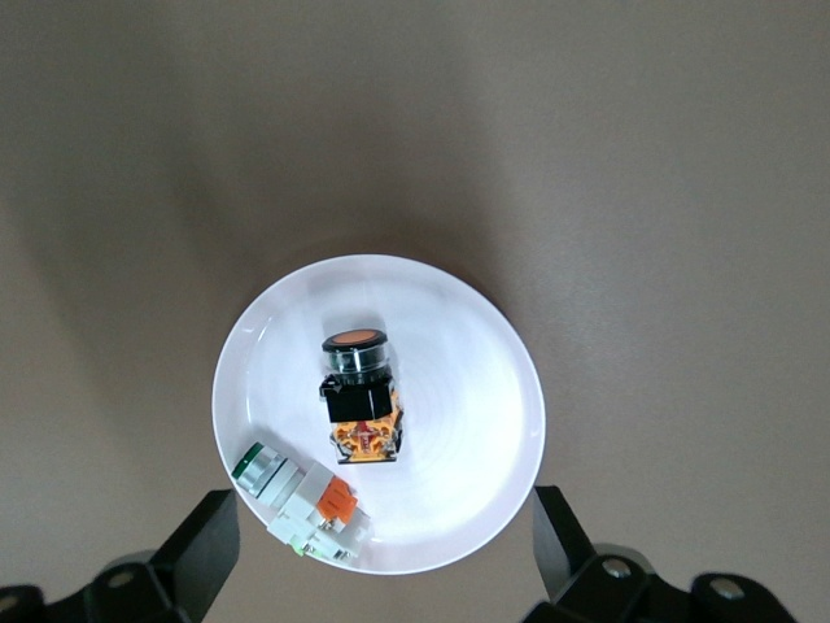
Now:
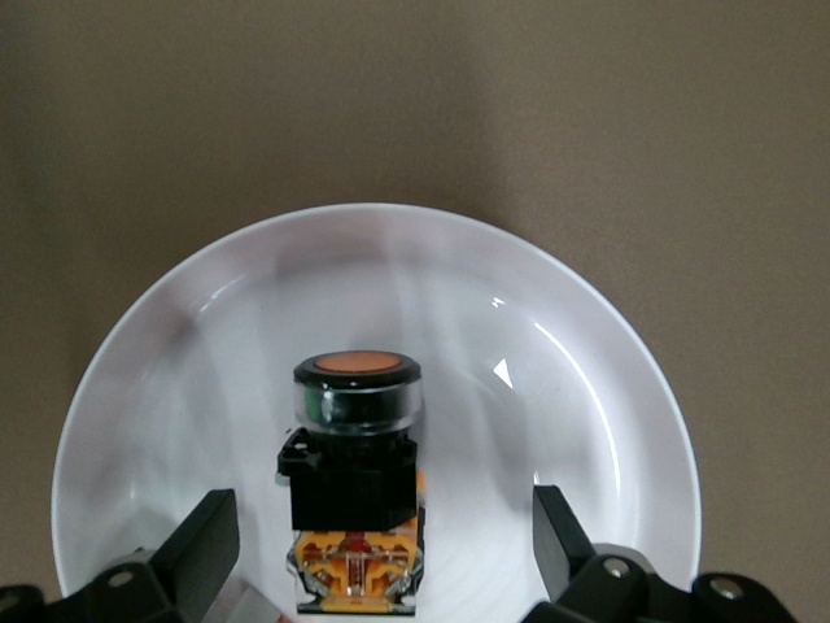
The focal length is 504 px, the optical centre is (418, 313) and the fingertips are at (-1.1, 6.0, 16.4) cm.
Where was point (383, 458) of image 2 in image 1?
[370, 383]
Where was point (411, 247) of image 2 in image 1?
[382, 274]
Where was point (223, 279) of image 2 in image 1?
[281, 300]
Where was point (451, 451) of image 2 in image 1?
[413, 376]
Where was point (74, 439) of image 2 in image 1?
[218, 392]
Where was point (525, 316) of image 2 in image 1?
[448, 306]
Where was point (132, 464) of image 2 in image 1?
[247, 401]
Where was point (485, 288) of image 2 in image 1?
[424, 293]
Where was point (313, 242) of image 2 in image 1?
[327, 275]
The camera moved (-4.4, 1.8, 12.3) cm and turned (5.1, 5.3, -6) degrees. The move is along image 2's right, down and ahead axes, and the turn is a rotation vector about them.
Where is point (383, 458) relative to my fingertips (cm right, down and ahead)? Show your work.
Match in image 1: (370, 383)
Lens distortion: small
Corrected for the turn = (370, 383) rotated by (-5.1, -5.3, 6) degrees = (312, 423)
Disparity in x = 312 - 383 = -71 px
Pixels from centre = 312 - 418 = -106 px
Depth = (focal length · move right - pixels from centre · move ahead) / disparity = (504 · (-4.4) - (-106) · 12.3) / (-71) = (-2217.6 - (-1303.8)) / (-71) = -913.8 / (-71) = 12.9 cm
Right of the camera = (x - centre x) · depth / focal length = (383 - 418) · 12.9 / 504 = -0.9 cm
Down from the camera = (y - centre y) · depth / focal length = (458 - 313) · 12.9 / 504 = 3.7 cm
From the fingertips = (right, down, depth) - fingertips = (-0.9, 3.7, 12.9) - (-1.1, 6.0, 16.4) = (0.2, -2.3, -3.5) cm
Between the fingers? no
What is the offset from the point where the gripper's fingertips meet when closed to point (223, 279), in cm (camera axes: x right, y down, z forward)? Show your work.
Match in image 1: (281, 300)
Lens distortion: small
Corrected for the turn = (281, 300) rotated by (-5.1, -5.3, 6) degrees = (229, 328)
Disparity in y = 328 - 279 = 49 px
Pixels from centre = 328 - 313 = 15 px
Depth = (focal length · move down - pixels from centre · move ahead) / disparity = (504 · 1.8 - 15 · 12.3) / 49 = (907.2 - 184.5) / 49 = 722.7 / 49 = 14.7 cm
Right of the camera = (x - centre x) · depth / focal length = (223 - 418) · 14.7 / 504 = -5.7 cm
Down from the camera = (y - centre y) · depth / focal length = (279 - 313) · 14.7 / 504 = -1.0 cm
From the fingertips = (right, down, depth) - fingertips = (-5.7, -1.0, 14.7) - (-1.1, 6.0, 16.4) = (-4.6, -7.0, -1.7) cm
Between the fingers? no
